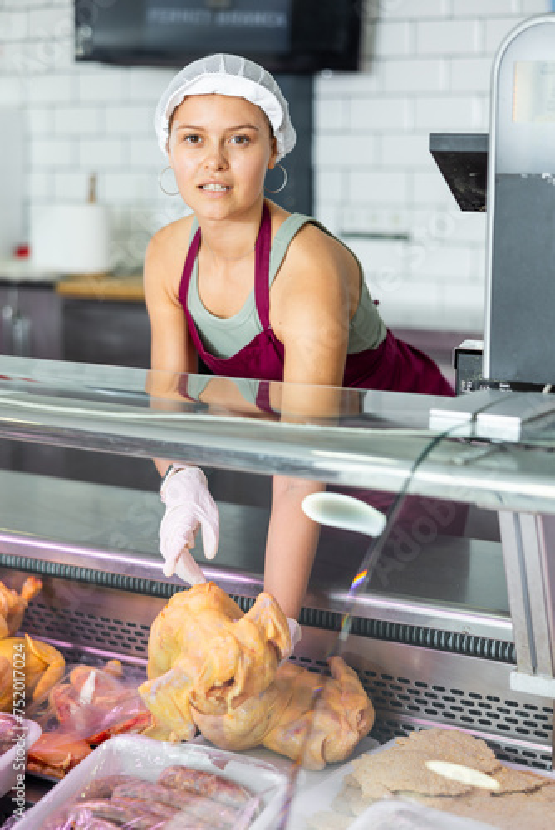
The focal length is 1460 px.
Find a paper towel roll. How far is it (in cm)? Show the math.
Pixel: (72, 239)
Opposite edges: (32, 241), (108, 236)
Size in pixels = √((108 - 32)² + (241 - 236)²) = 76 px
Actual size ≈ 23.1 cm
Depth = focal length · actual size / size in pixels = 1460 · 23.1 / 76 = 443.8 cm
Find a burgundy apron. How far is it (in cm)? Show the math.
Pixel: (356, 374)
Opposite edges: (186, 261), (462, 510)
Size in pixels = √((462 - 186)² + (510 - 261)²) = 372 px
Actual size ≈ 60.8 cm
Depth = focal length · actual size / size in pixels = 1460 · 60.8 / 372 = 238.6 cm
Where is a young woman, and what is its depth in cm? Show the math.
Pixel: (255, 299)
Opposite edges: (225, 55), (294, 613)
Size in pixels = √((294 - 225)² + (613 - 55)²) = 562 px
Actual size ≈ 77.4 cm
Depth = focal length · actual size / size in pixels = 1460 · 77.4 / 562 = 201.1 cm
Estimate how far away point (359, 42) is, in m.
4.24
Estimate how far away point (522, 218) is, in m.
1.52
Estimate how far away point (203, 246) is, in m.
2.12
